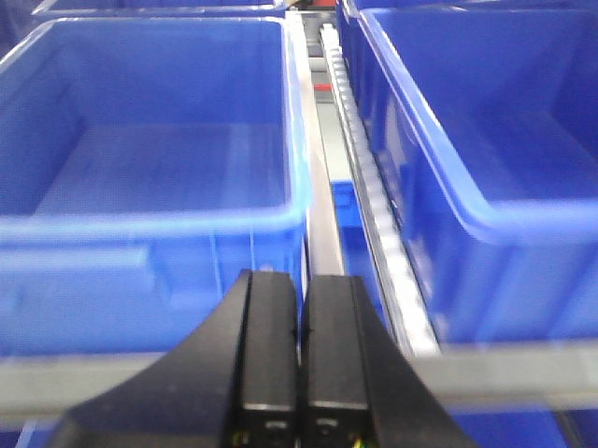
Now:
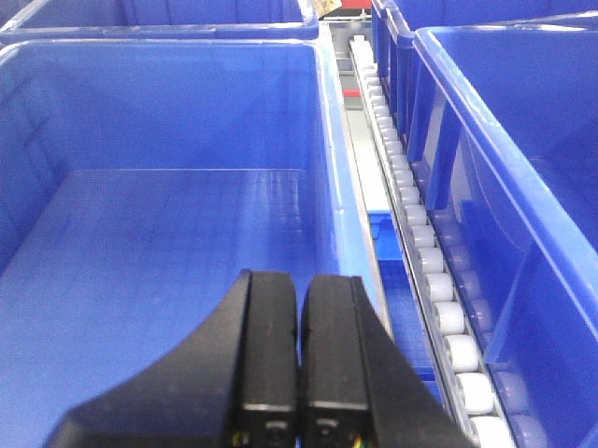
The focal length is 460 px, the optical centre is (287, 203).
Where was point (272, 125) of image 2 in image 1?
[250, 87]
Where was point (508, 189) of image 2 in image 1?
[404, 108]
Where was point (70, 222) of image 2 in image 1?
[92, 162]
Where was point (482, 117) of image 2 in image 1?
[396, 66]
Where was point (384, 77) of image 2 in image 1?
[347, 58]
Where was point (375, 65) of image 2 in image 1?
[339, 48]
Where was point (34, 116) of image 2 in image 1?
[63, 78]
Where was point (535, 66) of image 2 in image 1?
[455, 39]
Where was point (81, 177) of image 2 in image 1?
[98, 131]
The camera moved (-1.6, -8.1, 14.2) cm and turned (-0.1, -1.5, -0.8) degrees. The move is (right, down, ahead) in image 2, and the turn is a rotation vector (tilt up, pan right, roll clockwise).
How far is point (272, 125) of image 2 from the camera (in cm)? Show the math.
Same point in image 1: (250, 87)
Lens distortion: small
Corrected for the turn = (250, 87) rotated by (0.1, 1.5, 0.8) degrees = (264, 86)
Disparity in y = 86 - 125 = -39 px
Pixels from centre = 86 - 203 = -117 px
Depth = (focal length × move down - pixels from centre × move ahead) / disparity = (460 × (-8.1) - (-117) × 14.2) / (-39) = (-3726 - (-1661.4)) / (-39) = -2064.6 / (-39) = 52.9 cm
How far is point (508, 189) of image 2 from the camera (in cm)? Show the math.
Same point in image 1: (404, 108)
Lens distortion: small
Corrected for the turn = (404, 108) rotated by (0.1, 1.5, 0.8) degrees = (418, 108)
Disparity in x = 418 - 508 = -90 px
Pixels from centre = 418 - 287 = 131 px
Depth = (focal length × move right - pixels from centre × move ahead) / disparity = (460 × (-1.6) - 131 × 14.2) / (-90) = (-736 - 1860.2) / (-90) = -2596.2 / (-90) = 28.8 cm
